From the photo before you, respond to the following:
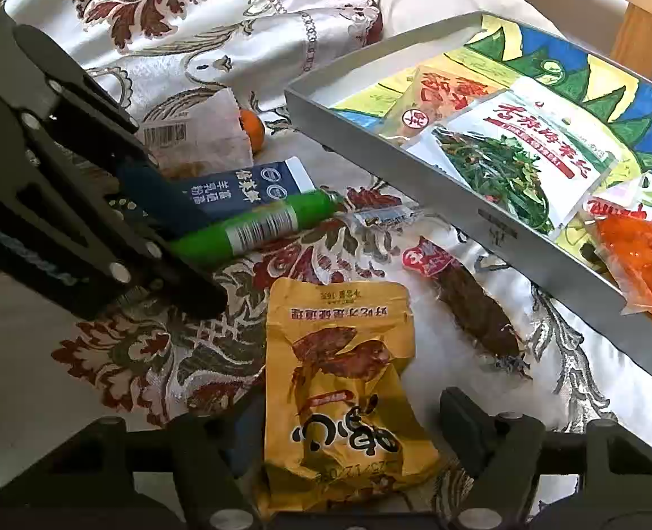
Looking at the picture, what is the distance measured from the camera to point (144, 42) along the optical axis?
32.2 cm

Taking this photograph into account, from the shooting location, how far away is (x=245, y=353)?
172mm

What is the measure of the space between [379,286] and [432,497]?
0.313 feet

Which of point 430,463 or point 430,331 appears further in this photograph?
point 430,331

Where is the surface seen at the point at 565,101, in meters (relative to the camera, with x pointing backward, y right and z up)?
(-0.291, 0.193, 0.139)

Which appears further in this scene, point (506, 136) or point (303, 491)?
point (506, 136)

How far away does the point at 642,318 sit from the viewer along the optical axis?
0.14m

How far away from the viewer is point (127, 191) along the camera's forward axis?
189mm

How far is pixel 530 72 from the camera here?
0.33 m

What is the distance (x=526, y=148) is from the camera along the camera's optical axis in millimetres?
228

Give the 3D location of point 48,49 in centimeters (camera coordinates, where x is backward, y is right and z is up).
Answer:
(-14.2, -12.6, 9.9)

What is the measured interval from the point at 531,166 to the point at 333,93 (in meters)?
0.17

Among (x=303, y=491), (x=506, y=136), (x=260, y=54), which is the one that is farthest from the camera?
(x=260, y=54)

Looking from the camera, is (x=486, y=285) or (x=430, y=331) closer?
(x=430, y=331)

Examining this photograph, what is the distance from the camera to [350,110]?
31.1 centimetres

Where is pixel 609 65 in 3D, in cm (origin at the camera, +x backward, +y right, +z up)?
(-28.8, 24.9, 18.7)

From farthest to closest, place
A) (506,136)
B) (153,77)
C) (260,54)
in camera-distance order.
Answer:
(260,54), (153,77), (506,136)

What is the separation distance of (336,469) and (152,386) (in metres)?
0.08

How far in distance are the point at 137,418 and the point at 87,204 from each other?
3.24 inches

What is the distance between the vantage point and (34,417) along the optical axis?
130 mm

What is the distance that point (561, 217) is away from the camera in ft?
0.69

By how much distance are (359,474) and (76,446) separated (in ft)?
0.29

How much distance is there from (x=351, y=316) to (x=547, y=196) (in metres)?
0.13
